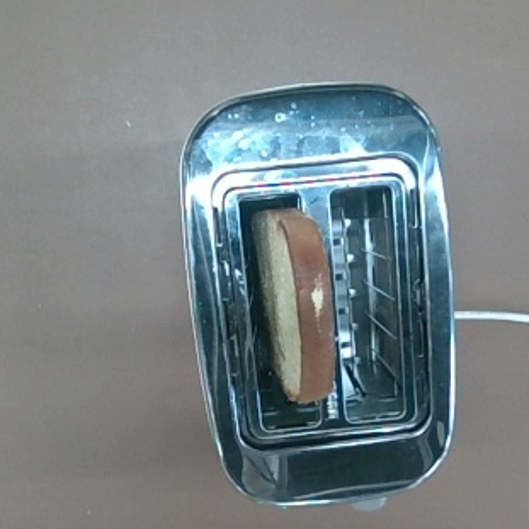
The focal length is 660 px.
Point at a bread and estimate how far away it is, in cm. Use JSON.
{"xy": [296, 276], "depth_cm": 32.4}
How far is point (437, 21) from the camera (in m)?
0.530
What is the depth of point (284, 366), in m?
0.378
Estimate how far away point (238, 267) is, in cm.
38.1
